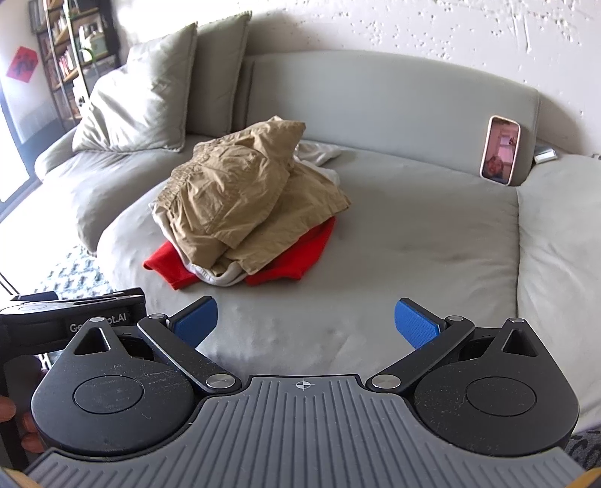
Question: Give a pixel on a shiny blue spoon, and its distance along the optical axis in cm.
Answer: No shiny blue spoon in view, so I can't say.

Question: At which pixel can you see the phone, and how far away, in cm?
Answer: column 500, row 150, 50.6 cm

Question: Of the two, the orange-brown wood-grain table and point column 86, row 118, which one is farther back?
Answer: I don't see an orange-brown wood-grain table.

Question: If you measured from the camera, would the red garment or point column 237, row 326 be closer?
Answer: Point column 237, row 326 is the nearer one.

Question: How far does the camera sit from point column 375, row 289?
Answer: Point column 375, row 289 sits about 37.3 cm away.

